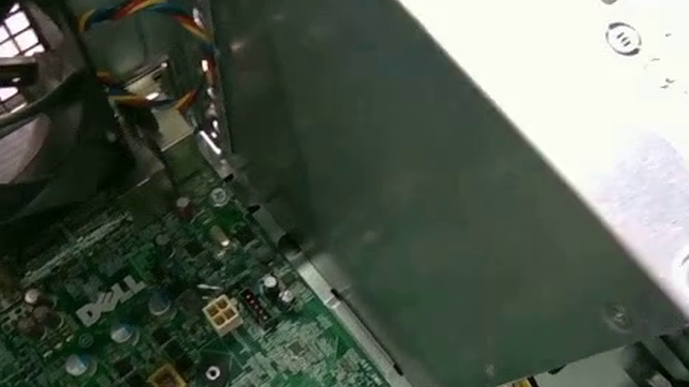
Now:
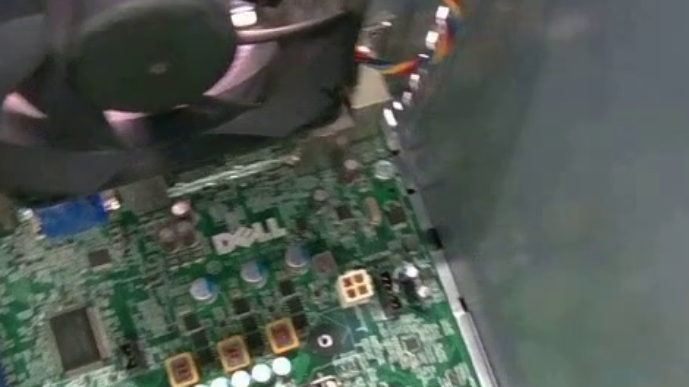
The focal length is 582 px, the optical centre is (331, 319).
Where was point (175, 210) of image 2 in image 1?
[27, 299]
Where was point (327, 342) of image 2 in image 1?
[216, 373]
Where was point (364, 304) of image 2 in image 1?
[239, 326]
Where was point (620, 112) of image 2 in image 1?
[341, 79]
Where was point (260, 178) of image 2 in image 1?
[105, 242]
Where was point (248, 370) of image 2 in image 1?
out of view
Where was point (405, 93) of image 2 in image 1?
[213, 121]
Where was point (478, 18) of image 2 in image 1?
[224, 36]
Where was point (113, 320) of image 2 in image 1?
out of view
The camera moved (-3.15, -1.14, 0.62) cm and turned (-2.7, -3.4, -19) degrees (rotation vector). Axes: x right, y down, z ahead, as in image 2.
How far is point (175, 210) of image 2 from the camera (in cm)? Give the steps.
Same point in image 1: (27, 299)
Lens distortion: small
With the camera's turn undone = (27, 299) rotated by (2.7, 3.4, 19) degrees = (94, 183)
Disparity in x = 94 - 175 = -81 px
Pixels from centre = 94 - 331 = -237 px
Depth = (focal length * move right - pixels from centre * move ahead) / disparity = (582 * (-3.15) - (-237) * 0.62) / (-81) = (-1833.3 - (-146.94)) / (-81) = -1686.36 / (-81) = 20.8 cm
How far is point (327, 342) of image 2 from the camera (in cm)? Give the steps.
Same point in image 1: (216, 373)
Lens distortion: small
With the camera's turn undone = (216, 373) rotated by (2.7, 3.4, 19) degrees = (244, 311)
Disparity in x = 244 - 327 = -83 px
Pixels from centre = 244 - 331 = -87 px
Depth = (focal length * move right - pixels from centre * move ahead) / disparity = (582 * (-3.15) - (-87) * 0.62) / (-83) = (-1833.3 - (-53.94)) / (-83) = -1779.36 / (-83) = 21.4 cm
